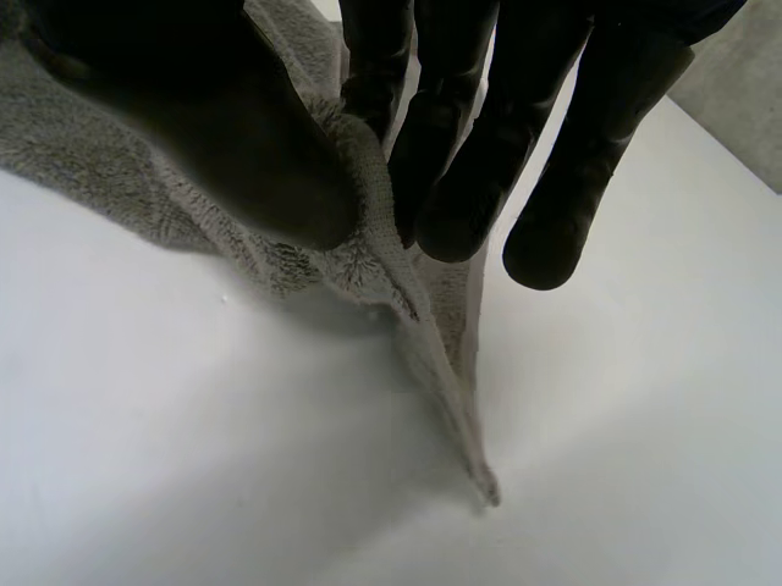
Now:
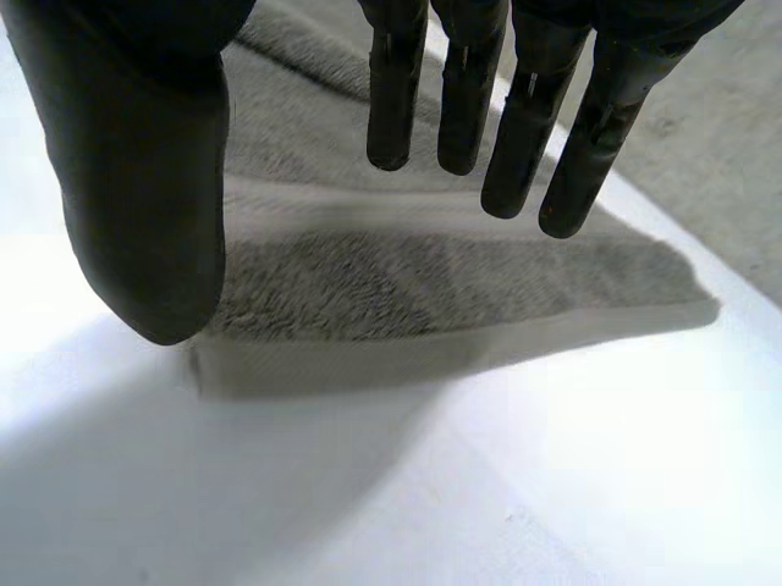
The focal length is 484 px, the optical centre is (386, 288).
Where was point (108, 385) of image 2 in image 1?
[240, 387]
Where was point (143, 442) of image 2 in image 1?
[254, 427]
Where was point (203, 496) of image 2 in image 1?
[282, 468]
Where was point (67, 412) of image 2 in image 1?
[216, 400]
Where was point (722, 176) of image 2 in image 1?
out of view
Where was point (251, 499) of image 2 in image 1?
[310, 477]
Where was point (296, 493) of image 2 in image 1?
[341, 480]
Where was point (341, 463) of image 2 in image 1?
[378, 467]
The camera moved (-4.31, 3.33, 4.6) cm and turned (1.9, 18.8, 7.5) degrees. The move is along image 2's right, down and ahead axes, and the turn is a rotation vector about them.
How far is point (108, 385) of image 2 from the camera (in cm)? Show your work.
In image 1: (240, 387)
Lens distortion: small
Without the rotation = (240, 387) rotated by (-1.9, -18.8, -7.5) degrees = (57, 456)
Parallax in y = 456 - 385 = 71 px
Pixels from centre = 456 - 288 = 168 px
Depth = (focal length × move down - pixels from centre × move ahead) / parallax = (484 × 3.33 - 168 × 4.6) / 71 = (1611.72 - 772.8) / 71 = 838.92 / 71 = 11.8 cm
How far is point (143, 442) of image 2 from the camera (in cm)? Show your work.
In image 1: (254, 427)
Lens distortion: small
Without the rotation = (254, 427) rotated by (-1.9, -18.8, -7.5) degrees = (82, 499)
Parallax in x = 82 - 143 = -61 px
Pixels from centre = 82 - 386 = -304 px
Depth = (focal length × move right - pixels from centre × move ahead) / parallax = (484 × (-4.31) - (-304) × 4.6) / (-61) = (-2086.04 - (-1398.4)) / (-61) = -687.64 / (-61) = 11.3 cm
